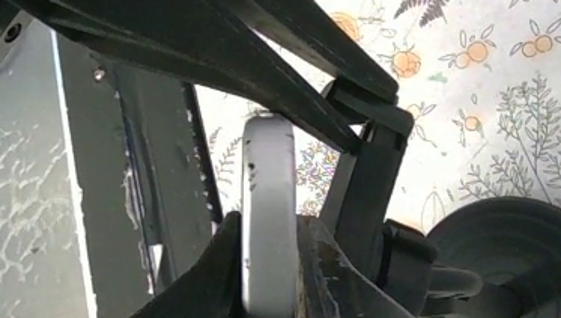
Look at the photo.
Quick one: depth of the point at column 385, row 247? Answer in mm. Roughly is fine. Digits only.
160
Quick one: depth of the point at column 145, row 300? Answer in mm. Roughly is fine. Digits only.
468
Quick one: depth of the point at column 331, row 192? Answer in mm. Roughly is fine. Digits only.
166
